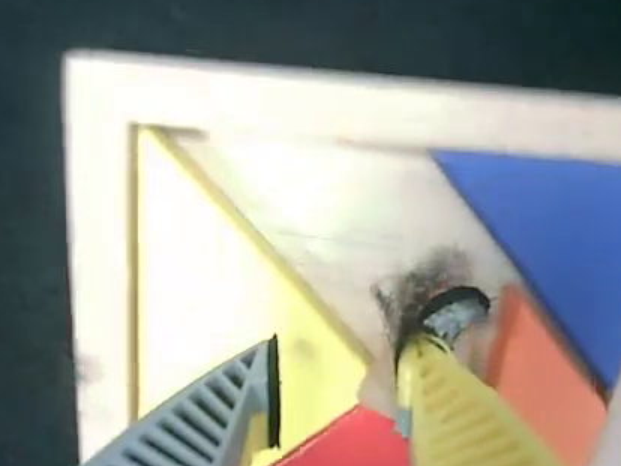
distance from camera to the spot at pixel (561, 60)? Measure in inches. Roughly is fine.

5 inches.

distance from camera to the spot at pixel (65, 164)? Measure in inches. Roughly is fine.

5 inches.

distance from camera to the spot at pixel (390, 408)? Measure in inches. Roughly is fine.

6 inches.

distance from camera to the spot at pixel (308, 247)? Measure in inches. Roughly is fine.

5 inches.

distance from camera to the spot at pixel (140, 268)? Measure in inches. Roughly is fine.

5 inches.

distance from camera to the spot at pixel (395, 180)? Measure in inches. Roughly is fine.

5 inches.

